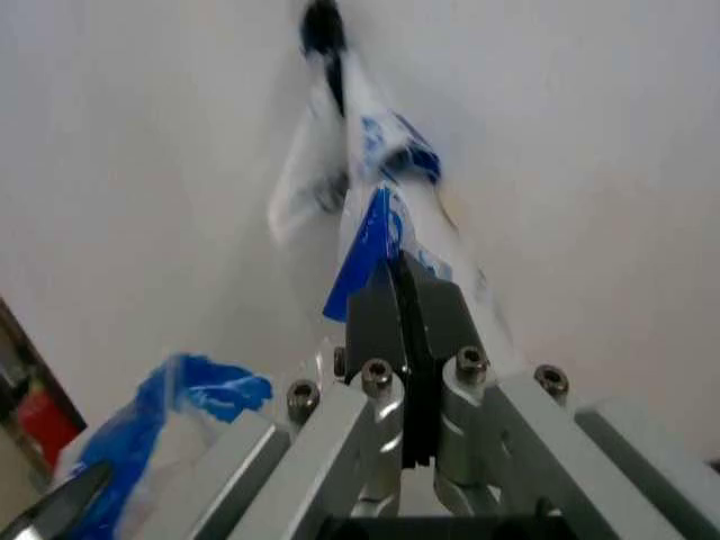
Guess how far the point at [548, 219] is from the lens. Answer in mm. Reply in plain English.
The depth of the point at [548, 219] is 420 millimeters.
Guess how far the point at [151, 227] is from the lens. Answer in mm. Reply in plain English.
The depth of the point at [151, 227] is 584 millimeters.
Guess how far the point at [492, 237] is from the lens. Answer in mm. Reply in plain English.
The depth of the point at [492, 237] is 442 millimeters.
